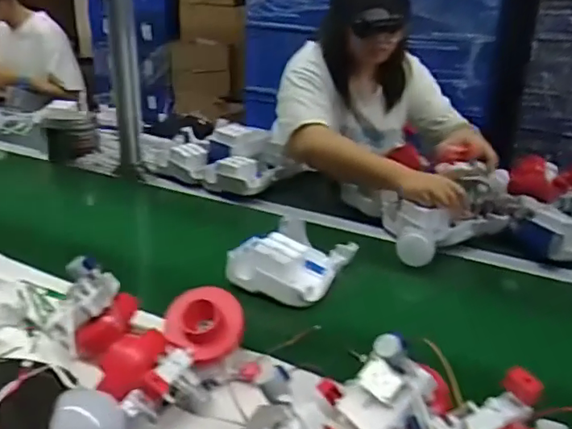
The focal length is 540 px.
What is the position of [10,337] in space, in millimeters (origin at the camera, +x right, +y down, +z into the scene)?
(-346, 154, 683)

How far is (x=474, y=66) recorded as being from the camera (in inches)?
80.68

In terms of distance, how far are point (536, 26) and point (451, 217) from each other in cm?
149.4

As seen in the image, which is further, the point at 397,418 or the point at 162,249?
the point at 162,249

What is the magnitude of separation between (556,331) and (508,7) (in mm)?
1508

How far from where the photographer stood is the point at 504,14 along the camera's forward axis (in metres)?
2.00

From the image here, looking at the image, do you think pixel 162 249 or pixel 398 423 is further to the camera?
pixel 162 249

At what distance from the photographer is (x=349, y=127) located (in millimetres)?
1308

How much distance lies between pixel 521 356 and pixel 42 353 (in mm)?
723

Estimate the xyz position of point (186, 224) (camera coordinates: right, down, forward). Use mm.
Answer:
(-232, 23, 1267)

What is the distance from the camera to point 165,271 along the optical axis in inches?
52.95

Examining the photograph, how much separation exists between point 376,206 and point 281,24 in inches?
62.25

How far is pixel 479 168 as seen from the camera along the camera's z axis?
3.398 feet

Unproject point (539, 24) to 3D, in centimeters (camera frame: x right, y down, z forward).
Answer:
(96.3, -72.1, 206.6)

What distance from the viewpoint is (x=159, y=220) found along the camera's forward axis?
1.31 meters

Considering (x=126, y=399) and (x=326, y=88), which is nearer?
(x=126, y=399)

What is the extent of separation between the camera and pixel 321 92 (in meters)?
1.24

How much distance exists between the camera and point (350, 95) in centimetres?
130.7

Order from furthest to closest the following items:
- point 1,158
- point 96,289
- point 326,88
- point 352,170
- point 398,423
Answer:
1. point 1,158
2. point 326,88
3. point 352,170
4. point 96,289
5. point 398,423

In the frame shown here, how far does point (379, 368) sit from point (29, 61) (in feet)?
6.29

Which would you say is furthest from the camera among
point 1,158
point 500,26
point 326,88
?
point 500,26

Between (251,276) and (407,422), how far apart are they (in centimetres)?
35.4

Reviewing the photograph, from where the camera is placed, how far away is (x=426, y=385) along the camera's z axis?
0.50 metres
